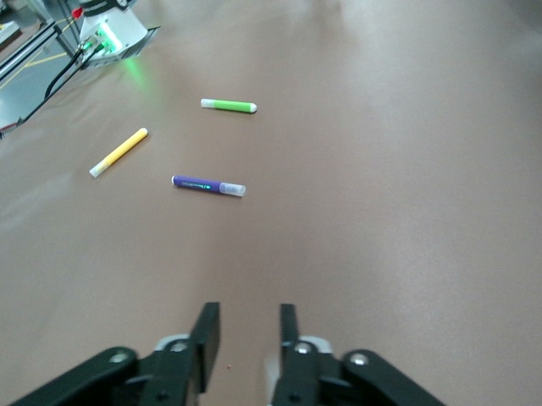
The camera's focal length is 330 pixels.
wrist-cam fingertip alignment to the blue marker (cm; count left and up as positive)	[6.9, 4.9]
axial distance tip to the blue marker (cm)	31.9
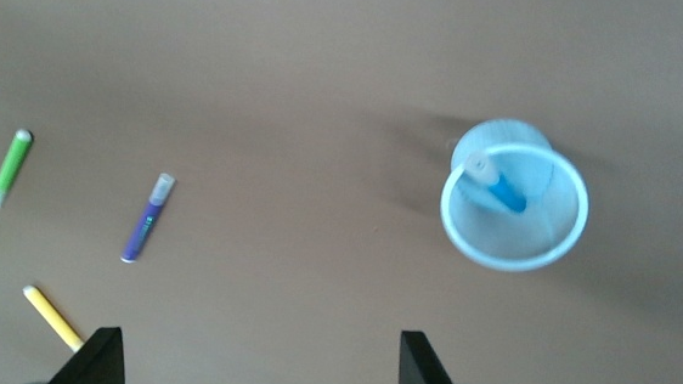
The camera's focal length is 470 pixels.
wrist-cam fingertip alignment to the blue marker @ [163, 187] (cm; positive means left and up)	[13.1, 0.1]
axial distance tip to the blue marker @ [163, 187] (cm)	35.2
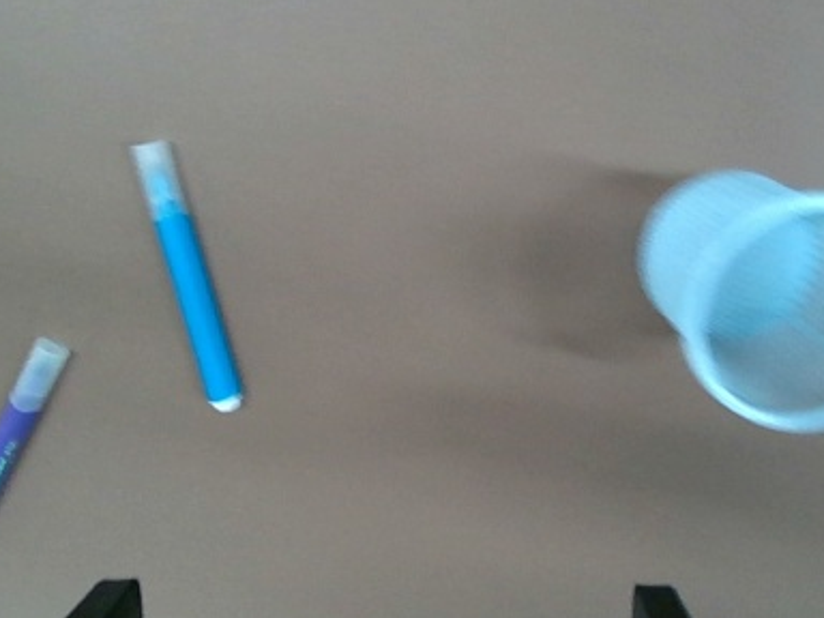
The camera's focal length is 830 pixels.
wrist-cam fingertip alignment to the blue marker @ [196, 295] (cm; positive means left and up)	[10.9, 3.7]
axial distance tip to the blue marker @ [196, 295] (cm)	23.9
